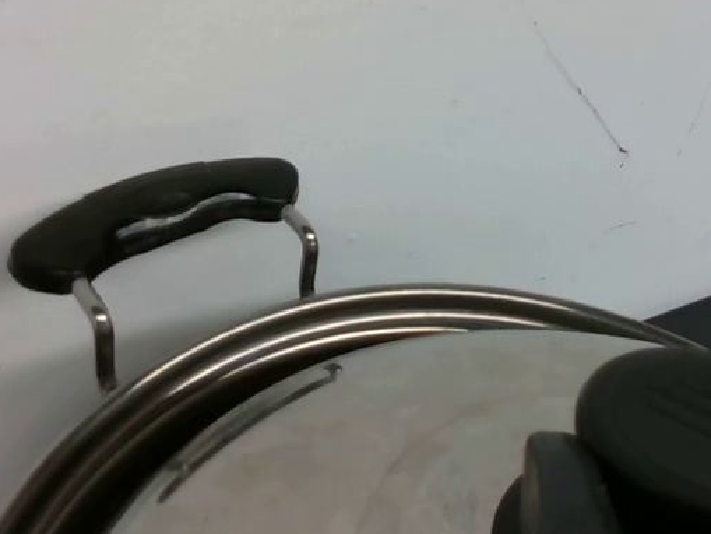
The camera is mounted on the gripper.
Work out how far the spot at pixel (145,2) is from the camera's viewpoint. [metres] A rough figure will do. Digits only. 0.23
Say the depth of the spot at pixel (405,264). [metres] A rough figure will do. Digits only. 0.32
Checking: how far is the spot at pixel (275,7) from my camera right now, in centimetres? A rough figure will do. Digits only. 25
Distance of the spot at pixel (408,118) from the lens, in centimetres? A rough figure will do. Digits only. 29
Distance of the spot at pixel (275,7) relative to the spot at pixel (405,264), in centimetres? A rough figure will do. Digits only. 11
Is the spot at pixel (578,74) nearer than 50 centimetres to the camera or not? Yes.
